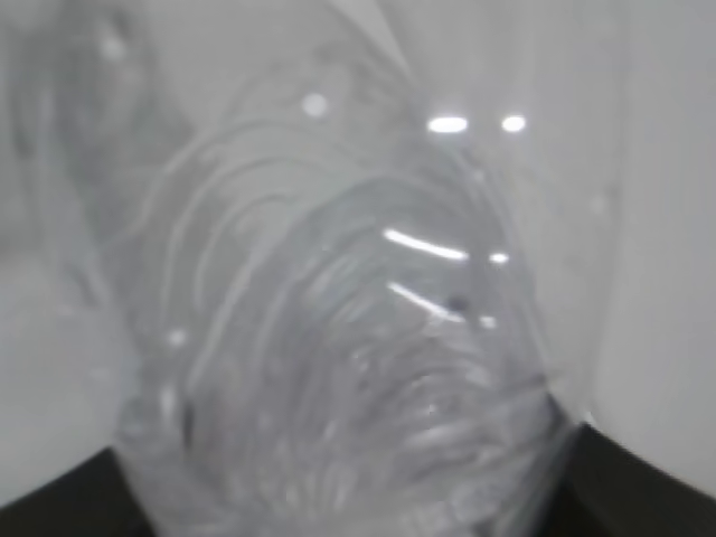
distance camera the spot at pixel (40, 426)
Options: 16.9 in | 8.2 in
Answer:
8.2 in
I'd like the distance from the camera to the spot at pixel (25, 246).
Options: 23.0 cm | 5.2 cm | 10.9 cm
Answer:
23.0 cm
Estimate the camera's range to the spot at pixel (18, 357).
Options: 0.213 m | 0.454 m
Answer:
0.213 m
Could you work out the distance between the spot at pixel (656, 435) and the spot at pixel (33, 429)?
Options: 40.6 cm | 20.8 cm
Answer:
40.6 cm
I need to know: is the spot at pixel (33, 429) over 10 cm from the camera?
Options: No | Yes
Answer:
Yes
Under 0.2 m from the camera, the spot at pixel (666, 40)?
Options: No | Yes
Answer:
No
